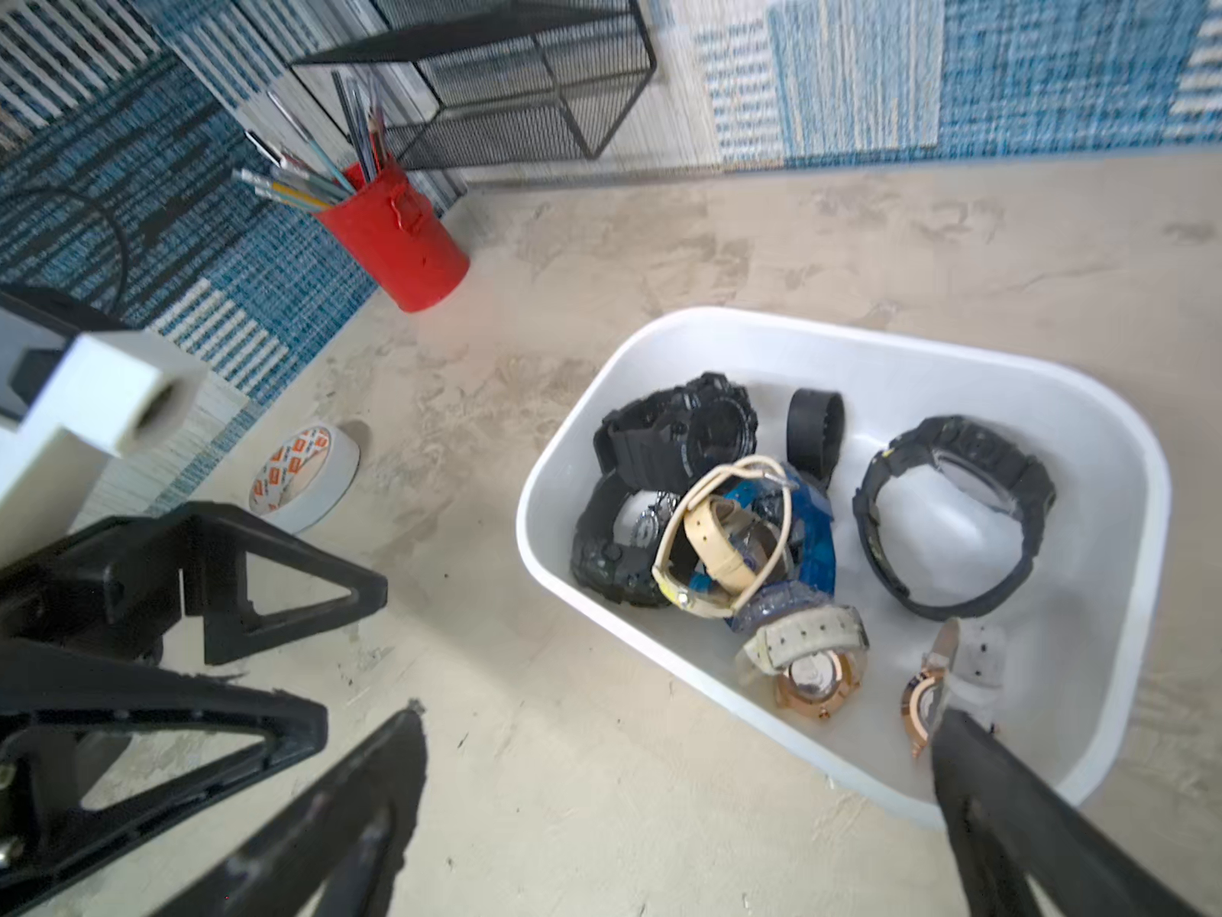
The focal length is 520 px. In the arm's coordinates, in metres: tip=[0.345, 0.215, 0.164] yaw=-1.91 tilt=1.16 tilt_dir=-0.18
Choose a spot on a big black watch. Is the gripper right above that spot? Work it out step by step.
Big black watch: at (945, 441)
Where the gripper would land: (810, 828)
Error right in the picture ~ 0.083 m
Error up in the picture ~ 0.122 m
Picture right, in the arm's axes = (cos(yaw), sin(yaw)) = (cos(-1.91), sin(-1.91)) = (-0.333, -0.943)
Picture up, in the arm's axes = (-sin(yaw), cos(yaw)) = (0.943, -0.333)
Move = error right * picture right + error up * picture up = 0.083 * (-0.333, -0.943) + 0.122 * (0.943, -0.333) = (0.087, -0.119) m
New position = tip + move = (0.345, 0.215) + (0.087, -0.119) = (0.432, 0.096) m
Distance to move = sqrt(0.087**2 + (-0.119)**2) = 0.147 m
Lined up (within 0.02 m)? 0.147 >= 0.02, so no
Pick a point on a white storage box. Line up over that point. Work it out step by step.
White storage box: at (905, 377)
Where the gripper would land: (810, 828)
Error right in the picture ~ 0.077 m
Error up in the picture ~ 0.160 m
Picture right, in the arm's axes = (cos(yaw), sin(yaw)) = (cos(-1.91), sin(-1.91)) = (-0.333, -0.943)
Picture up, in the arm's axes = (-sin(yaw), cos(yaw)) = (0.943, -0.333)
Move = error right * picture right + error up * picture up = 0.077 * (-0.333, -0.943) + 0.160 * (0.943, -0.333) = (0.125, -0.126) m
New position = tip + move = (0.345, 0.215) + (0.125, -0.126) = (0.470, 0.089) m
Distance to move = sqrt(0.125**2 + (-0.126)**2) = 0.177 m
Lined up to begin with (within 0.02 m)? 0.177 >= 0.02, so no
